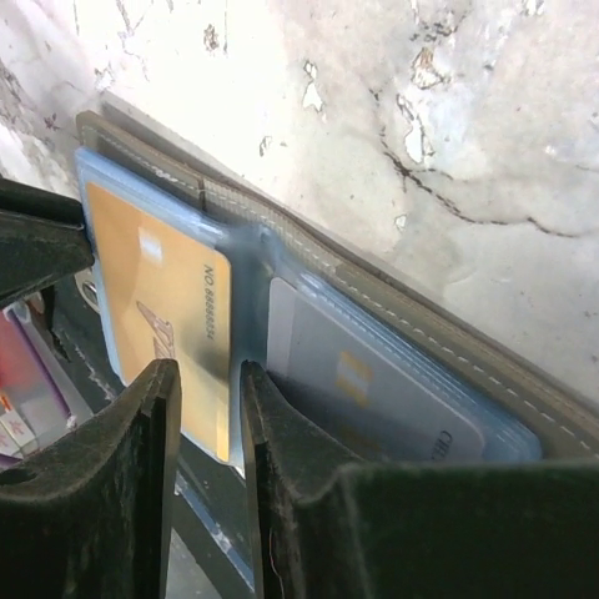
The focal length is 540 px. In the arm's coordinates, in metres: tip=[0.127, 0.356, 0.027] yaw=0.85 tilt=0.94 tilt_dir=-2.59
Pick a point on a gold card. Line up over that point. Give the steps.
Gold card: at (167, 275)
Where the gripper would land: (209, 370)
Offset right in the picture ≈ -0.014 m
Offset up in the picture ≈ 0.025 m
Picture right, in the arm's axes = (cos(yaw), sin(yaw)) = (cos(0.85), sin(0.85)) = (0.660, 0.751)
Picture up, in the arm's axes = (-sin(yaw), cos(yaw)) = (-0.751, 0.660)
Move = offset right · picture right + offset up · picture up = -0.014 · (0.660, 0.751) + 0.025 · (-0.751, 0.660) = (-0.028, 0.006) m
Goal = tip + move = (0.127, 0.356) + (-0.028, 0.006) = (0.099, 0.362) m
Distance to move = √((-0.028)² + 0.006²) = 0.029 m
Lined up before the move (within 0.02 m)? 0.029 ≥ 0.02, so no
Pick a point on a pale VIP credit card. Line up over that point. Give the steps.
Pale VIP credit card: at (377, 404)
Where the gripper would land: (209, 370)
Offset right in the picture ≈ 0.048 m
Offset up in the picture ≈ 0.022 m (as if seen from straight overhead; perspective puts the point's pixel below the landing spot)
Picture right, in the arm's axes = (cos(yaw), sin(yaw)) = (cos(0.85), sin(0.85)) = (0.660, 0.751)
Picture up, in the arm's axes = (-sin(yaw), cos(yaw)) = (-0.751, 0.660)
Move = offset right · picture right + offset up · picture up = 0.048 · (0.660, 0.751) + 0.022 · (-0.751, 0.660) = (0.015, 0.051) m
Goal = tip + move = (0.127, 0.356) + (0.015, 0.051) = (0.142, 0.407) m
Distance to move = √(0.015² + 0.051²) = 0.053 m
Lined up before the move (within 0.02 m)? 0.053 ≥ 0.02, so no
